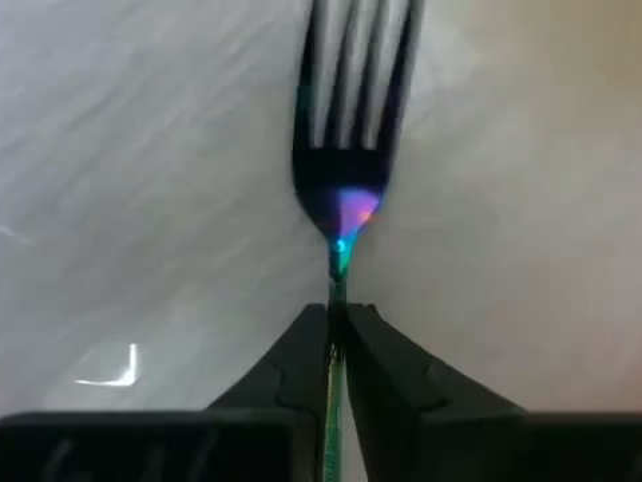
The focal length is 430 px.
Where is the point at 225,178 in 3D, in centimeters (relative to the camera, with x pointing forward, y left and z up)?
(9.3, 2.1, 1.3)

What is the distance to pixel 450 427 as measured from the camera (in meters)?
0.049

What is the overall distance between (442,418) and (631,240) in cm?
8.2

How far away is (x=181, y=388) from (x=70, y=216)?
0.048 metres

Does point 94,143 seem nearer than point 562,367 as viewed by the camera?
Yes

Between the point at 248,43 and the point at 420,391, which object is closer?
the point at 420,391

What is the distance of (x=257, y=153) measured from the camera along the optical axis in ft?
0.303

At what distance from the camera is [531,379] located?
0.371 ft

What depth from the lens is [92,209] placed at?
91 mm

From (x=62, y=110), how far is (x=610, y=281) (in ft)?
0.430

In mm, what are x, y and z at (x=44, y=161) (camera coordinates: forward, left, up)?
(88, 59, 17)

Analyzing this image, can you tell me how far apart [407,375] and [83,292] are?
7.4 cm

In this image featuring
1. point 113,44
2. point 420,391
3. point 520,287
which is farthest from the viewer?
point 520,287

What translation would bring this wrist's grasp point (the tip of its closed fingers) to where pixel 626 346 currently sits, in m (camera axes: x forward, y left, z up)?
(0.004, -0.074, -0.007)

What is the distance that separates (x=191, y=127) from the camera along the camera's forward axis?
90mm

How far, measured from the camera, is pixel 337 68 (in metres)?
0.092

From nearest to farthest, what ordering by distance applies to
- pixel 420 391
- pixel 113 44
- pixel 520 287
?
1. pixel 420 391
2. pixel 113 44
3. pixel 520 287

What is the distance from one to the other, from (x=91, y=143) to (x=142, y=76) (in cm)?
1.8

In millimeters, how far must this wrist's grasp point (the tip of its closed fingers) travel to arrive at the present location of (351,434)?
31

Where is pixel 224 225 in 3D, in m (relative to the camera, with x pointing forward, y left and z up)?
(0.095, 0.022, 0.003)

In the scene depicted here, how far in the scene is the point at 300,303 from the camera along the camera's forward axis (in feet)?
0.334

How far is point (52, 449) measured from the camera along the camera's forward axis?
0.034 m

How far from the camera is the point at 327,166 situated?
0.312 ft

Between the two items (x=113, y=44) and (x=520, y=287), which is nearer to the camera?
(x=113, y=44)

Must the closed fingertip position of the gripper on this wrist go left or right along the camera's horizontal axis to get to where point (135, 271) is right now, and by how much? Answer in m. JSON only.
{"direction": "left", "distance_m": 0.046}

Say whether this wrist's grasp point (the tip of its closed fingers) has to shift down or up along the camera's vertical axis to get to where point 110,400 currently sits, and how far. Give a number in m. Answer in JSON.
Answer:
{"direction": "down", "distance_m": 0.019}

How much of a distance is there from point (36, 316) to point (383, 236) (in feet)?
0.269
